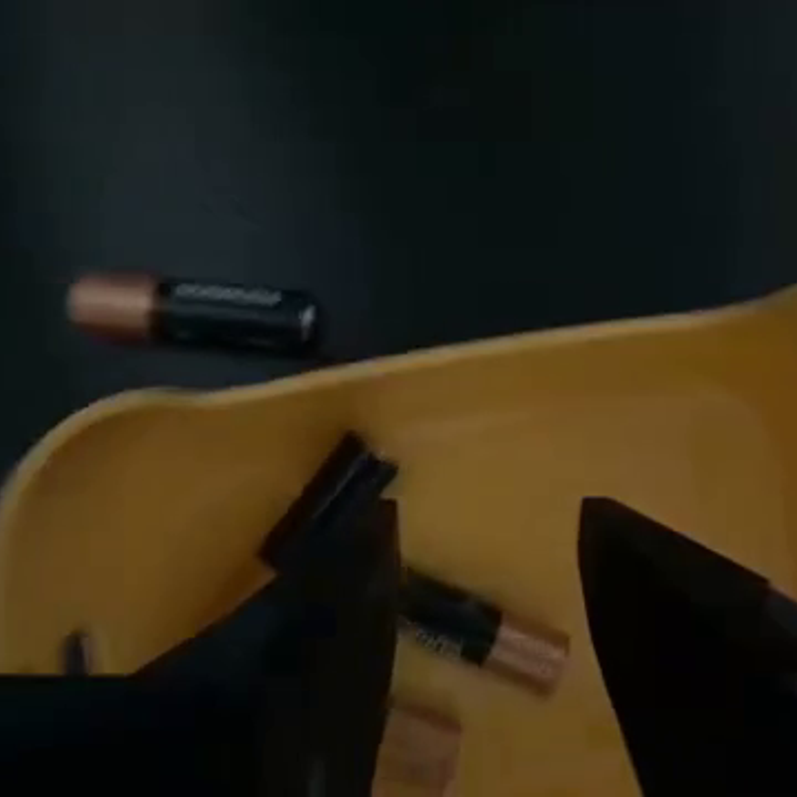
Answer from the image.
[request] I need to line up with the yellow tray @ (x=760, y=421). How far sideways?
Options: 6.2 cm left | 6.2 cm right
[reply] 6.2 cm right
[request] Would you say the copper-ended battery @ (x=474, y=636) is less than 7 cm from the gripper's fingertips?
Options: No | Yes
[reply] Yes
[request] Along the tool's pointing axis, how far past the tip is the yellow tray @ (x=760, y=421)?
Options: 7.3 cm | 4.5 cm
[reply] 4.5 cm
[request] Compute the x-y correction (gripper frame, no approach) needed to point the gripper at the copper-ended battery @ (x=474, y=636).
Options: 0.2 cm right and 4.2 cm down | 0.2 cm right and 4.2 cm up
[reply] 0.2 cm right and 4.2 cm down
